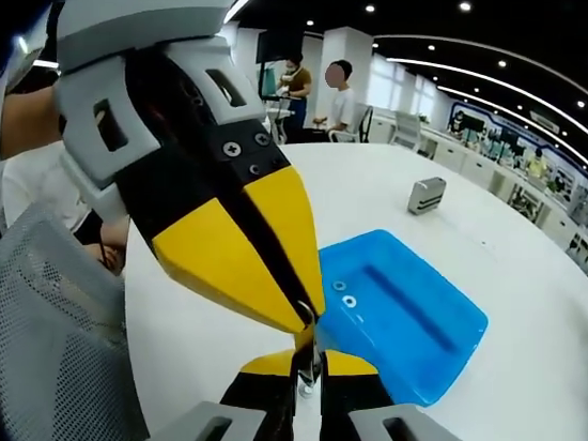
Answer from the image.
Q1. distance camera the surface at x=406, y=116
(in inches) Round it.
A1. 92 inches

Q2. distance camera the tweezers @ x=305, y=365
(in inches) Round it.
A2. 3 inches

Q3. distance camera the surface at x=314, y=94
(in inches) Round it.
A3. 148 inches

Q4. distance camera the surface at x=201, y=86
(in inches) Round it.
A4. 3 inches

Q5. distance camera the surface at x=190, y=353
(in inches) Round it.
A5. 6 inches

